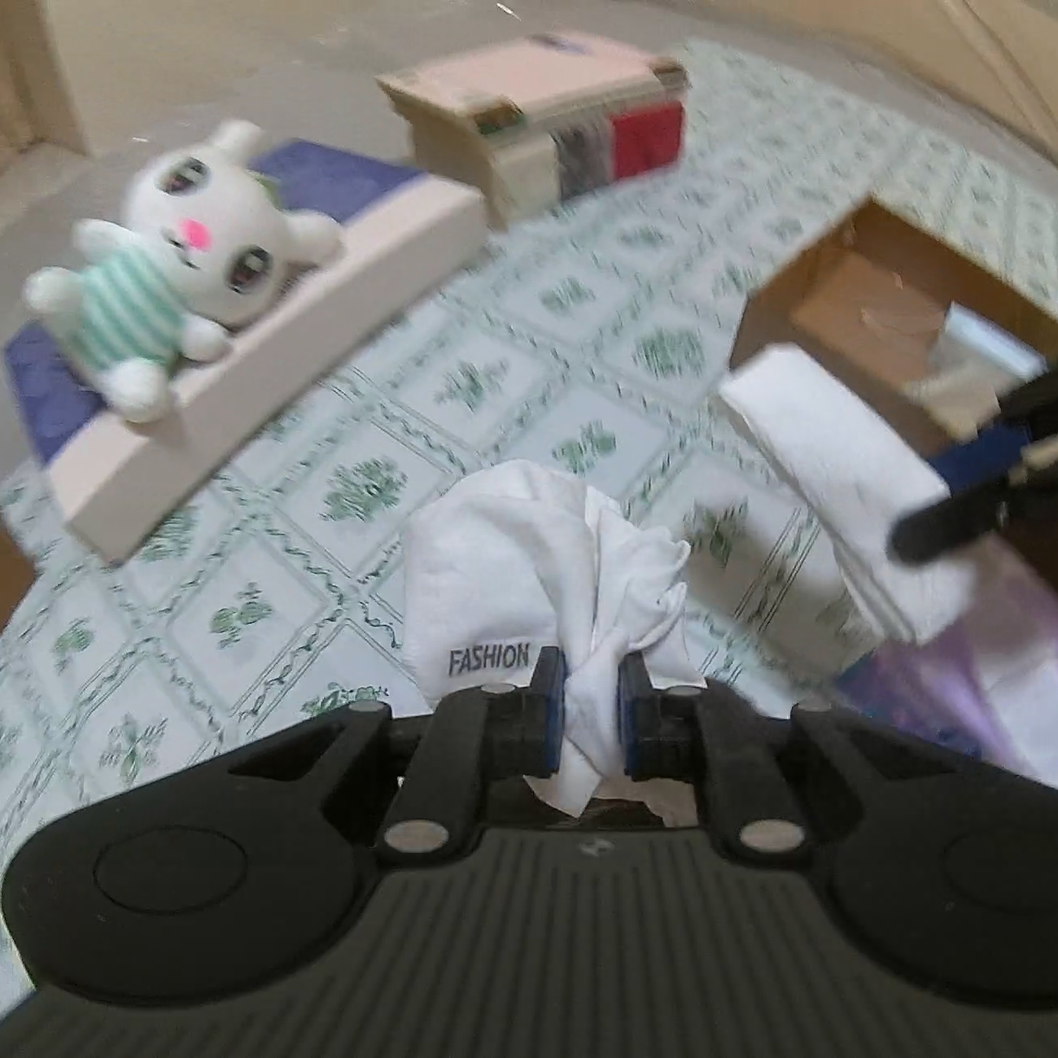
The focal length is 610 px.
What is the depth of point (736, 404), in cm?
19.5
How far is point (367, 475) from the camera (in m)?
0.334
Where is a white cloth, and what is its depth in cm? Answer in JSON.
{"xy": [522, 560], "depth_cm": 15.4}
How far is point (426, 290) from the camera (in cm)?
40.4
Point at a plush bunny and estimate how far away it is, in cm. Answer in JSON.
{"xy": [202, 251], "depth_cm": 25.9}
